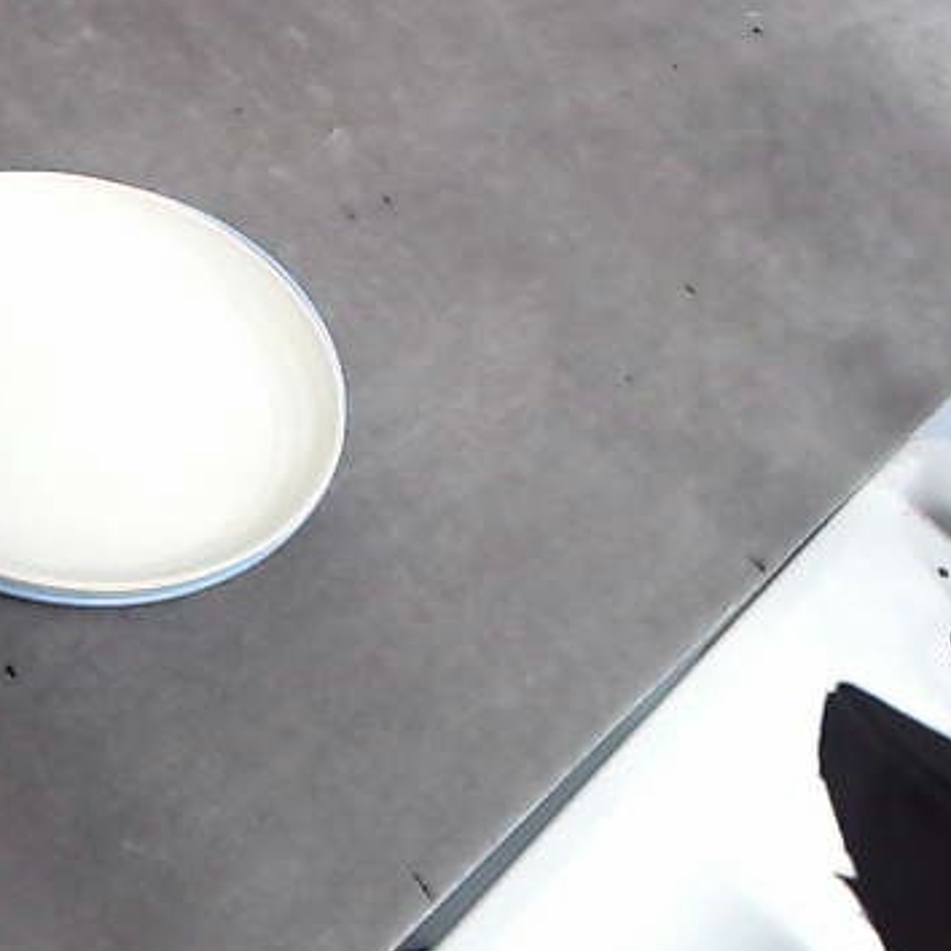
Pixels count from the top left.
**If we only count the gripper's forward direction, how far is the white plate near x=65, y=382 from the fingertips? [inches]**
Approx. 14.0 in.

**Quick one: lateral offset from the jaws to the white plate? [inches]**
4.9 in to the left.

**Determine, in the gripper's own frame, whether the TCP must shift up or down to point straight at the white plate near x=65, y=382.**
Down.

